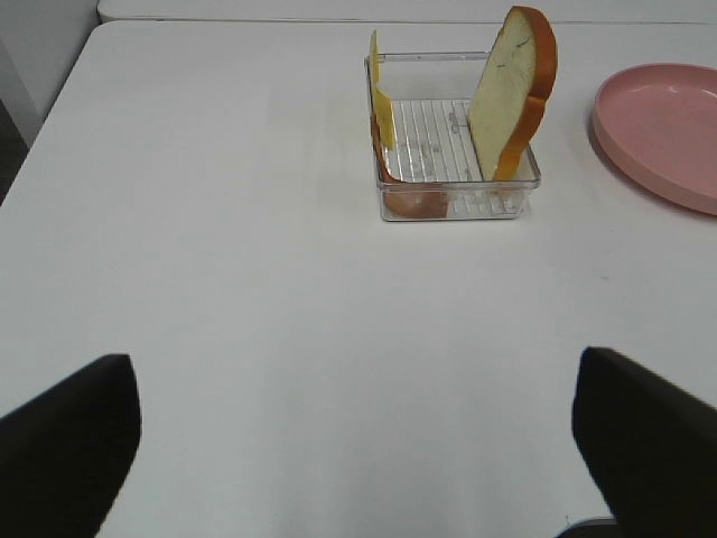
Operator: If we only count the gripper's forward direction, how far is the bread at (513, 90) from the fingertips? Reply in plain English.
Robot: Approximately 36.7 cm.
Operator: how much to nudge the hand left or right for the bread at (513, 90)
Reply in plain English.
Robot: Just about 13.4 cm to the right.
Operator: How much up or down, in tool terms, separates the jaws' aim from the bread at (513, 90)? Reply in plain English.
Robot: That's 2.9 cm up, gripper frame.
